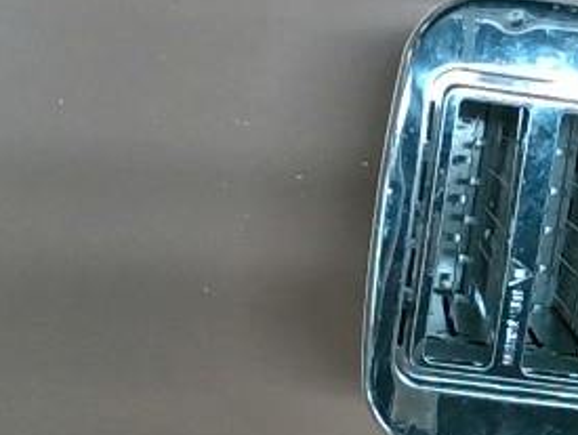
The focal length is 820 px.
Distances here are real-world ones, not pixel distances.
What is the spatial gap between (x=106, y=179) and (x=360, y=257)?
7.64 inches

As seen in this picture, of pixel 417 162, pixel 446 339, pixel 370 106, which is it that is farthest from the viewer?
pixel 370 106

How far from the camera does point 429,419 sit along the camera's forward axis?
0.428m

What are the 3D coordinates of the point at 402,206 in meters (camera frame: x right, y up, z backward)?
(0.058, 0.005, -0.412)

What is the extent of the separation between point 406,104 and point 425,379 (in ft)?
0.474

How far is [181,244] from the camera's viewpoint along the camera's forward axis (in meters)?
0.617

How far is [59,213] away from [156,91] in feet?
0.379

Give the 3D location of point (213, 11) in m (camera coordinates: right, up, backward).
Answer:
(-0.053, 0.147, -0.589)

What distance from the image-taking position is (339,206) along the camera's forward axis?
597 mm

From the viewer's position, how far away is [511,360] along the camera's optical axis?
0.420 metres

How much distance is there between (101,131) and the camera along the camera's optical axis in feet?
2.008

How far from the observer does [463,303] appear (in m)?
0.505

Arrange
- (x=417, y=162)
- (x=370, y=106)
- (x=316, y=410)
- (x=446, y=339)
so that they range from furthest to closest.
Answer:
(x=316, y=410) → (x=370, y=106) → (x=446, y=339) → (x=417, y=162)

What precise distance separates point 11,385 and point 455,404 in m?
0.372

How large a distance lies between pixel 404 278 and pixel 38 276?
1.066 feet

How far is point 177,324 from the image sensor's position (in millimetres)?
627

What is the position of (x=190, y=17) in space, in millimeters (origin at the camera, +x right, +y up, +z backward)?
(-69, 143, -591)

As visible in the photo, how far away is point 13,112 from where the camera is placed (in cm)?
61.8

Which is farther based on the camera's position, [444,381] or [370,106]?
[370,106]

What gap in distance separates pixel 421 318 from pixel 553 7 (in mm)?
172

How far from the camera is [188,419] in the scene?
638 millimetres

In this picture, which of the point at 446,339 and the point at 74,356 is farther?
the point at 74,356

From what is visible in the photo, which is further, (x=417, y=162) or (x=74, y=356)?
(x=74, y=356)
